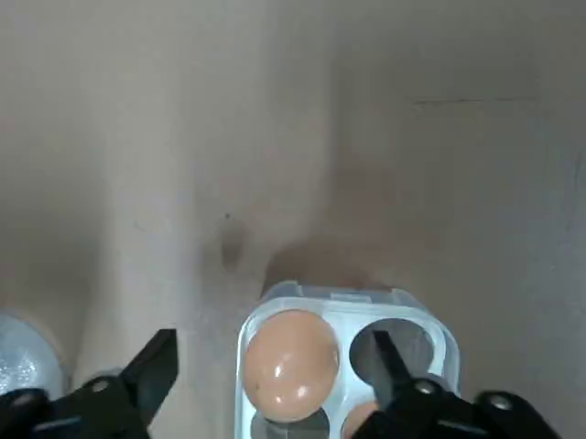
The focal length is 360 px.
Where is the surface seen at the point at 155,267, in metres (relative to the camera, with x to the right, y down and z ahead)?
(-0.080, 0.025, 0.203)

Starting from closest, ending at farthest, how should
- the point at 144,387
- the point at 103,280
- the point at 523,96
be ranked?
the point at 144,387 < the point at 523,96 < the point at 103,280

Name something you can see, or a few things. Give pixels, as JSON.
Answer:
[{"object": "clear egg carton", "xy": [403, 307]}]

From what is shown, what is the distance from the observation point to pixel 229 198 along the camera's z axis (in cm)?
19.5

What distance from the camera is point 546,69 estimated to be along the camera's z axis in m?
0.178

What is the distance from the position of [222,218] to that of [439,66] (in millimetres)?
138

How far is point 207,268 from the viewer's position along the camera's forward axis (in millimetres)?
202

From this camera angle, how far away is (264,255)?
0.199 meters

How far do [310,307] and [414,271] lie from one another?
66 millimetres

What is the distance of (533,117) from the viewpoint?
0.181 meters

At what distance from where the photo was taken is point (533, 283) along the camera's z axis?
7.62 inches

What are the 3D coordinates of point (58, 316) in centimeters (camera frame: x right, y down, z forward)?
(-14.1, 5.5, 21.0)

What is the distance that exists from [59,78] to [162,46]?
60 millimetres

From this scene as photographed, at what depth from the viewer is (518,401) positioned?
0.091 metres

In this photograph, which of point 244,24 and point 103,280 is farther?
point 103,280

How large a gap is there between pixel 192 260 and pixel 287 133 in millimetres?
88

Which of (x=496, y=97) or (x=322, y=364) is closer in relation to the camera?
(x=322, y=364)

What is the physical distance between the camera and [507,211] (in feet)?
0.620
